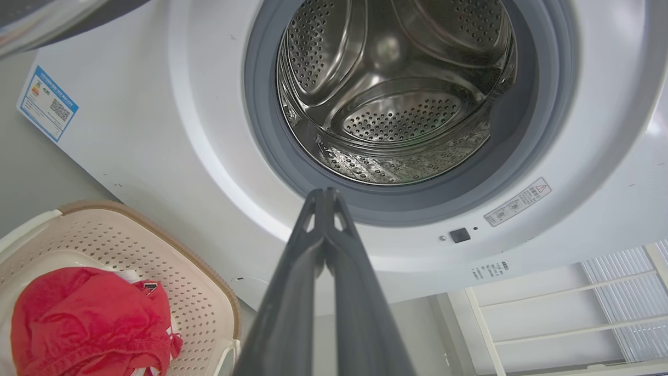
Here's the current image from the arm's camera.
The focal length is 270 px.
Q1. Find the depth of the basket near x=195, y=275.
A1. approx. 41.4 cm

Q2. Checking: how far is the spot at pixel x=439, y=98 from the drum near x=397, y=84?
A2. approx. 11.3 cm

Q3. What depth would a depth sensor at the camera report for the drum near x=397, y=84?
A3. approx. 63.8 cm

